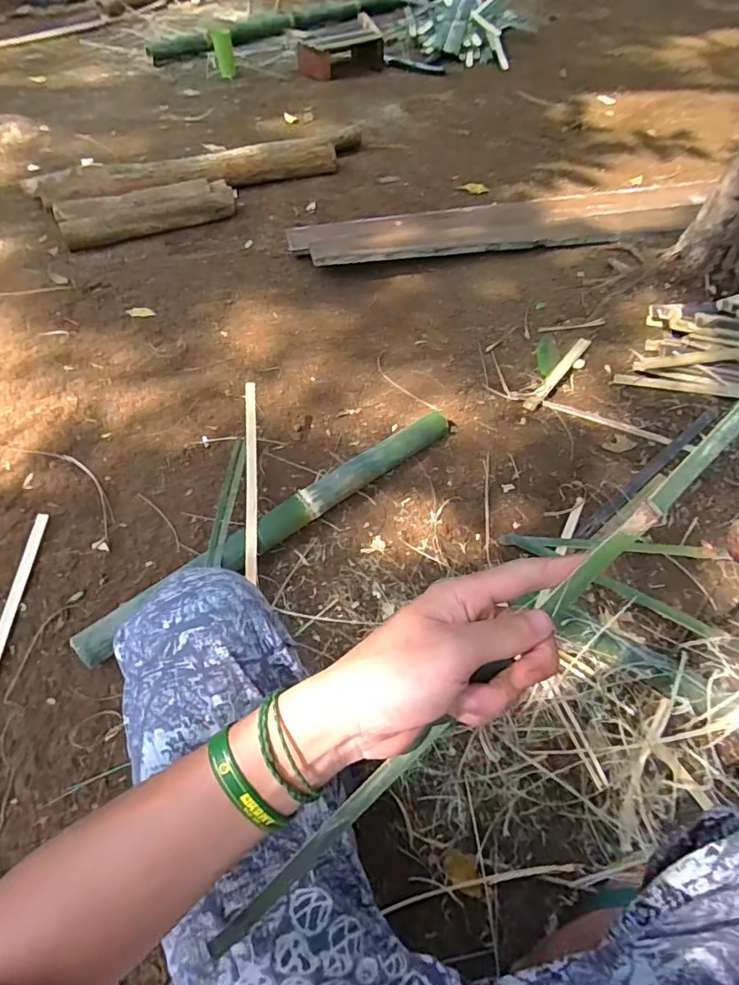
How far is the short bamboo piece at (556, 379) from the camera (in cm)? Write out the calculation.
Edge pixels: (588, 339), (526, 410)
Physical span ≈ 20.5 cm
Span in the image = √((588 − 526)² + (410 − 339)²) = 94 px
Focal length ≈ 520 px
Depth = focal length × physical span / span in the image = 520 × 20.5 / 94 = 113.4 cm
